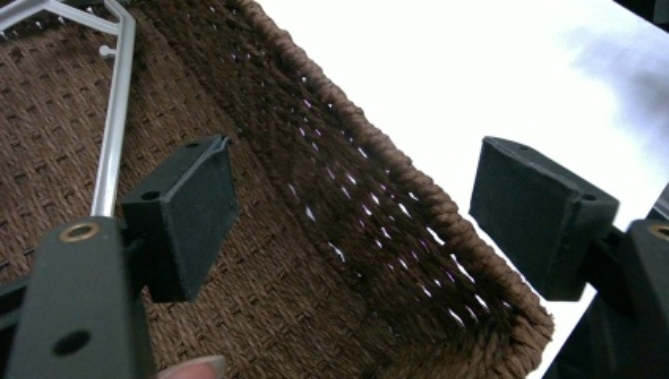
Who's closer to the camera, the surface at (650, 32) or the surface at (262, 261)?
surface at (262, 261)
What is the depth value of the surface at (453, 300) (cm)? Number only.
13.8
So which is further, the surface at (275, 52) or the surface at (248, 161)?
surface at (248, 161)
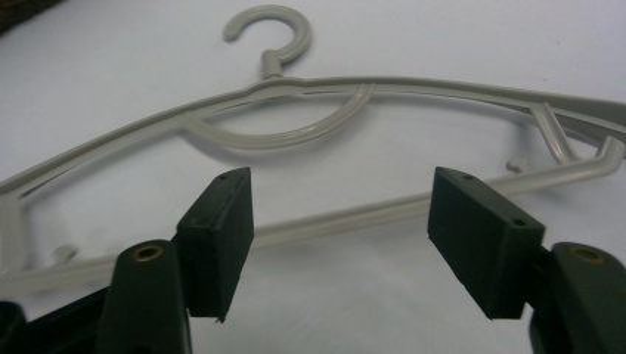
Who's closer to the camera, the surface at (298, 22) or the surface at (446, 154)?
surface at (446, 154)
What is the depth value of the surface at (235, 272) (cm)? Number only.
8.1
So which is further, the surface at (493, 40) or the surface at (107, 180)?
surface at (493, 40)
